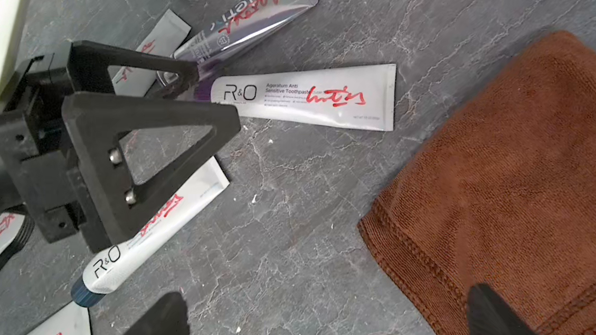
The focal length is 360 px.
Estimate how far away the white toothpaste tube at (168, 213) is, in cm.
30.8
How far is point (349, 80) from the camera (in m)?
0.284
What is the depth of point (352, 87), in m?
0.281
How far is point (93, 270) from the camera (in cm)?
31.6
